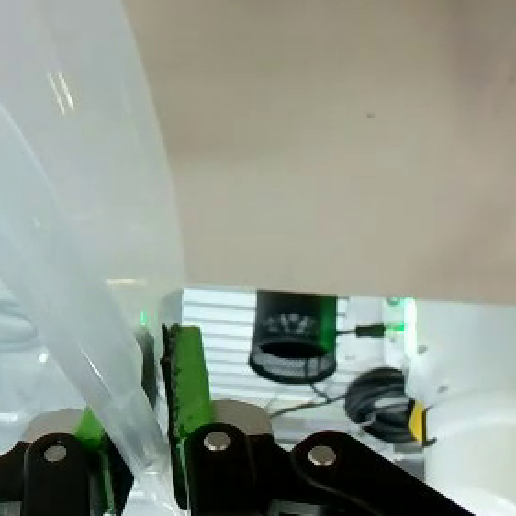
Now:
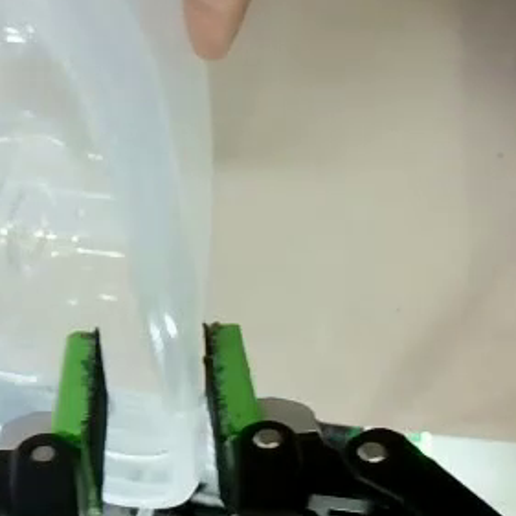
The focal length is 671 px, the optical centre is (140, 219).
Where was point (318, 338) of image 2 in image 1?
[276, 175]
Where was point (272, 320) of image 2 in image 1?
[215, 153]
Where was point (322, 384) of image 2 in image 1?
[286, 242]
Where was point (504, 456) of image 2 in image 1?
[506, 337]
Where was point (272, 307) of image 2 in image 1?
[213, 134]
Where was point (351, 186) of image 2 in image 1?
out of view
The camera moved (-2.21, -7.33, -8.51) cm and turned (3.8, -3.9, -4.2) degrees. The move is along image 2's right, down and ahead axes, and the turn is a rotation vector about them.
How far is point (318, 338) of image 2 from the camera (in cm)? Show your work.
Same point in image 1: (276, 175)
Lens distortion: too large to triangulate
Depth by eye: about 42.8 cm
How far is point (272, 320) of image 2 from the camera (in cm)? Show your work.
Same point in image 1: (215, 153)
Lens distortion: small
Corrected for the turn = (215, 153) rotated by (-3.8, 3.9, 4.2) degrees = (264, 205)
Parallax in y = 205 - 320 = -115 px
Pixels from centre = 205 - 219 = -14 px
Depth = (focal length * move down - pixels from centre * move ahead) / parallax = (671 * (-7.33) - (-14) * (-8.51)) / (-115) = (-4918.43 - 119.14) / (-115) = -5037.57 / (-115) = 43.8 cm
